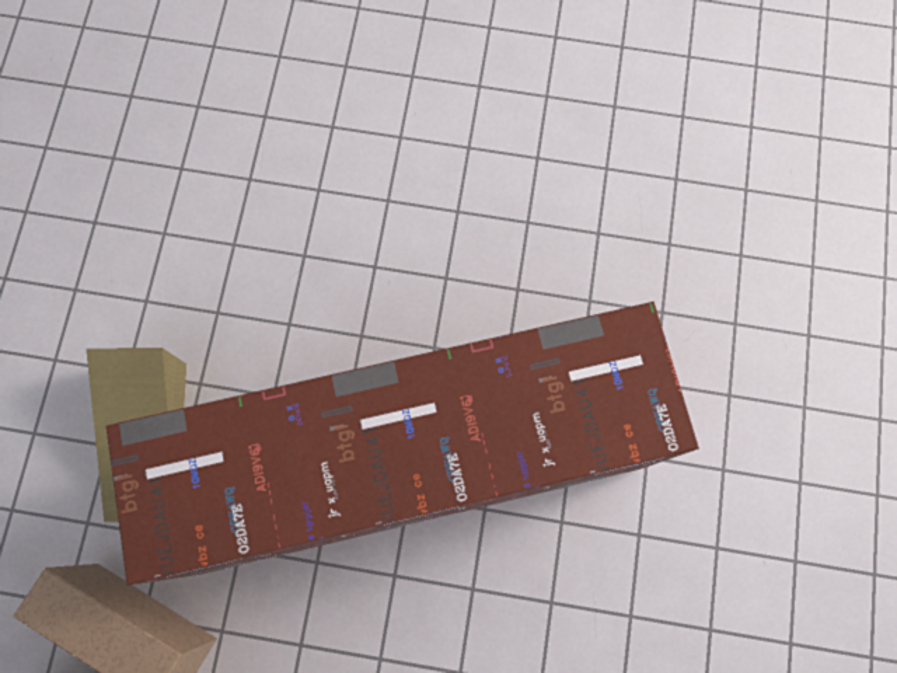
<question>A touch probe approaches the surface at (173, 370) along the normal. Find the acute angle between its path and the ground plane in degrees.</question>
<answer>0°</answer>
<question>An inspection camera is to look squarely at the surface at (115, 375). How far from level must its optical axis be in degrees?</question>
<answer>65°</answer>
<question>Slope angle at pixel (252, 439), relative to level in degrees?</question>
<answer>0°</answer>
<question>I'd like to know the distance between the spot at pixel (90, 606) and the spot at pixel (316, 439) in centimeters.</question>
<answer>14.5 cm</answer>
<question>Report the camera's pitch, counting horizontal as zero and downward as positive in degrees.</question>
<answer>76°</answer>
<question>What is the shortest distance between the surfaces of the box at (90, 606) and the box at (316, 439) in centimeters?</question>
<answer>2.4 cm</answer>
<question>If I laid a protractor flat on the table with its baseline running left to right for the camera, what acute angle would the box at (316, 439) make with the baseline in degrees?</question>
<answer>13°</answer>
